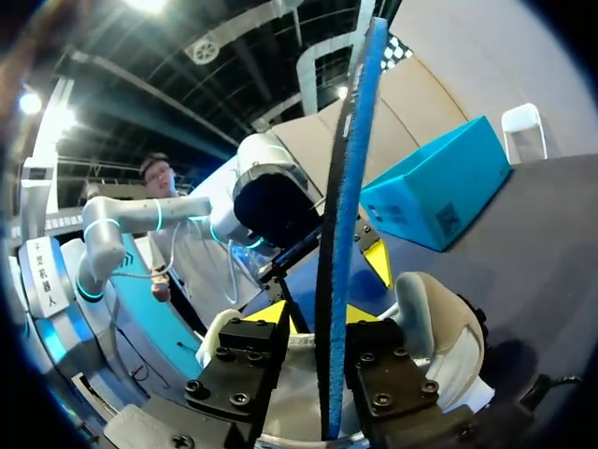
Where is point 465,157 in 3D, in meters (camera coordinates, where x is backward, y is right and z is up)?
(-0.253, 0.272, 0.128)

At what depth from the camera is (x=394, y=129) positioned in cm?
200.3

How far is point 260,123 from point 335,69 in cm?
269.9

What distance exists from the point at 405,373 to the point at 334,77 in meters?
6.321

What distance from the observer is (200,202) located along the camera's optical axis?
2.070 ft

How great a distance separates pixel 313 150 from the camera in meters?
1.947

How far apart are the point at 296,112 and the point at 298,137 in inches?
153.05

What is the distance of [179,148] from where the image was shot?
155.15 inches

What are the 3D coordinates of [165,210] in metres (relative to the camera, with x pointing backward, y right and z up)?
(-0.497, -0.466, 0.064)

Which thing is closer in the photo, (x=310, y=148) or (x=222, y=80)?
(x=310, y=148)

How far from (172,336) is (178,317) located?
35.6 cm

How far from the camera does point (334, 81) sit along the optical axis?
4.513 m

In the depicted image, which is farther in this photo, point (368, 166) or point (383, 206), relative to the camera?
point (368, 166)

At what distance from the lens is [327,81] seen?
456.3 centimetres

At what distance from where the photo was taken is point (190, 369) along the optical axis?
156.0 cm

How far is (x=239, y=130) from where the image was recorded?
4.868 meters

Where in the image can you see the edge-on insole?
(349, 186)

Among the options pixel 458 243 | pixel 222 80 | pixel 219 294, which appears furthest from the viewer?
pixel 222 80
